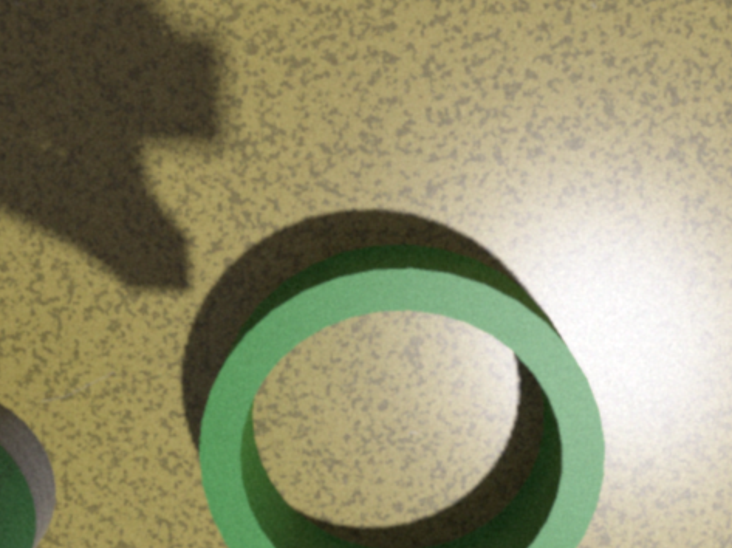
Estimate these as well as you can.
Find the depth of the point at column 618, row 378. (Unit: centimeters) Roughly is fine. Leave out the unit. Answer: 23
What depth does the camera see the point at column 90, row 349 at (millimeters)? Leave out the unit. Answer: 230
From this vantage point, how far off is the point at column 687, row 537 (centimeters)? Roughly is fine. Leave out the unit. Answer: 24
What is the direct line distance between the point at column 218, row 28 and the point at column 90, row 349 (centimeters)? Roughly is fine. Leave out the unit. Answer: 9
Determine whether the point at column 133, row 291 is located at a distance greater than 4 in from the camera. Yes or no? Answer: Yes
